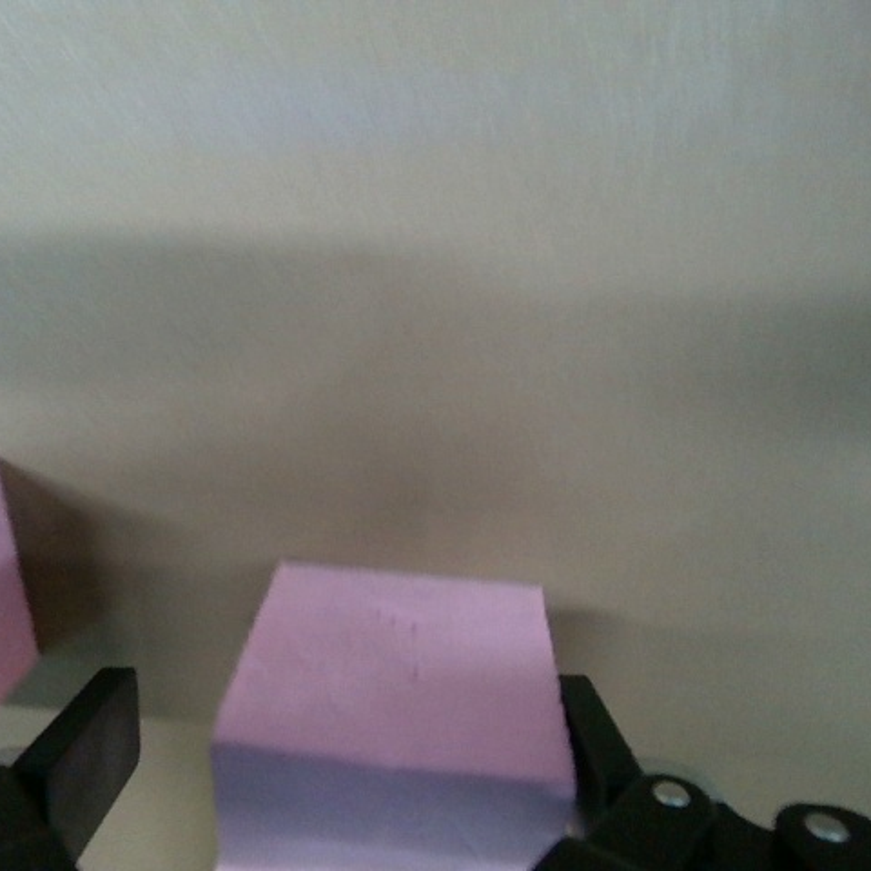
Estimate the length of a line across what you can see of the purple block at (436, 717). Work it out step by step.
True size ≈ 6.3 cm
Opposite edges: (218, 717), (563, 717)
Size in pixels = 563 − 218 = 345 px
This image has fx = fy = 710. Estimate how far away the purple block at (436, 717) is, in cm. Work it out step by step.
Depth = focal length × true size / size in pixels = 710 × 6.3 / 345 = 13.0 cm
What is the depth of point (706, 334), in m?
0.140
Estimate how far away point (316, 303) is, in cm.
14.5
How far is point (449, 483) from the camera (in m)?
0.157
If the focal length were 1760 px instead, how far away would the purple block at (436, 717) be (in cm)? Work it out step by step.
Depth = focal length × true size / size in pixels = 1760 × 6.3 / 345 = 32.1 cm
